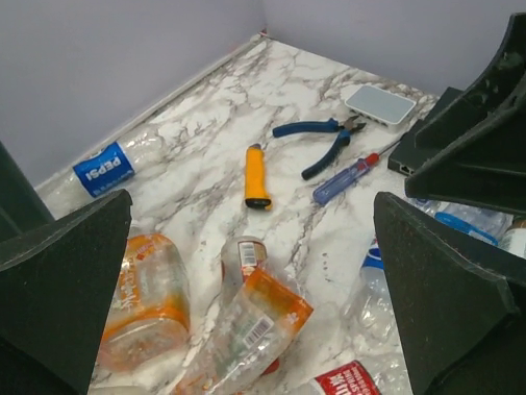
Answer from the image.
Query: Could you work out how far sideways the hand has to go to line up with the screwdriver @ (x=332, y=187)? Tell me briefly.
Result: 97 millimeters to the right, approximately.
Query: Measured only along the gripper's pointing direction, how far away from the fingertips is the screwdriver @ (x=332, y=187)? Tell me briefly.
Result: 255 millimeters.
